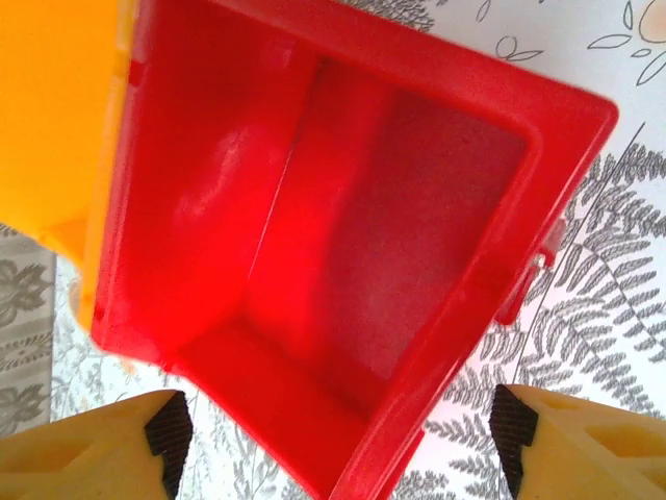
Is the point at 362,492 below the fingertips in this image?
yes

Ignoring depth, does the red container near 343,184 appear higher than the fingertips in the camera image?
yes

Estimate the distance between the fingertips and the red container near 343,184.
~0.104m

